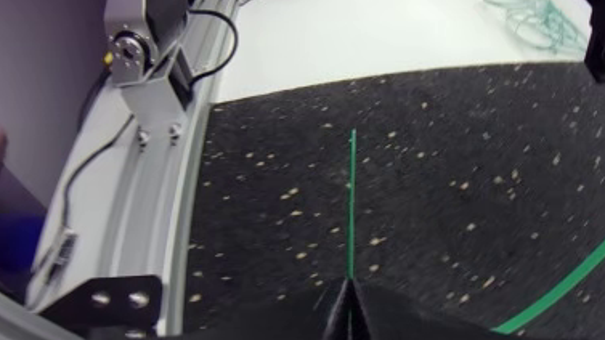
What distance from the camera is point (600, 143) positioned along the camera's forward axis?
280mm

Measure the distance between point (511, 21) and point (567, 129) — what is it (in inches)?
9.34

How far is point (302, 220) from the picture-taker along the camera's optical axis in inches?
11.63

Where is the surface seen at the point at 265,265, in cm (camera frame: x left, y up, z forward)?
(3.0, -7.3, 27.6)

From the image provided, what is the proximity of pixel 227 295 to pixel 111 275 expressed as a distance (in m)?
0.103

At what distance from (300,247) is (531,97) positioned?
0.961ft

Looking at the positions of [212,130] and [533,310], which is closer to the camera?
[533,310]

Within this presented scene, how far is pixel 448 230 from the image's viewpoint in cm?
26.3

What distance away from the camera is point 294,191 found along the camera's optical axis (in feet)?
1.036

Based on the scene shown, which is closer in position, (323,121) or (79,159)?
(323,121)

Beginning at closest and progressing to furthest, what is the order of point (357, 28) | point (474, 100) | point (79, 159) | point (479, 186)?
point (479, 186) → point (474, 100) → point (79, 159) → point (357, 28)

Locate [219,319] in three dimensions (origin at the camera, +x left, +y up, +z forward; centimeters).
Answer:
(6.5, -11.1, 25.3)

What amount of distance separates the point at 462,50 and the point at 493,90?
0.097 meters

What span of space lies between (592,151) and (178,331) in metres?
0.409

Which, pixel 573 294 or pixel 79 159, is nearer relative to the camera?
pixel 573 294

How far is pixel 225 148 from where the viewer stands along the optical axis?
0.367m

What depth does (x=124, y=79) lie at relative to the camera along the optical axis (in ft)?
1.005

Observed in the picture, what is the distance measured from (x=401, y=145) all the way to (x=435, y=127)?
41mm

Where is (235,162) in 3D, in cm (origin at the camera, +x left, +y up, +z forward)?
(6.6, 0.7, 35.1)

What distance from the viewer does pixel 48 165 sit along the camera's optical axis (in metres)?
1.247

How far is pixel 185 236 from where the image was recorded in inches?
12.03

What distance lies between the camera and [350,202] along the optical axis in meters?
0.289

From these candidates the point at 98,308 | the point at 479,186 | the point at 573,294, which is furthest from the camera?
the point at 479,186
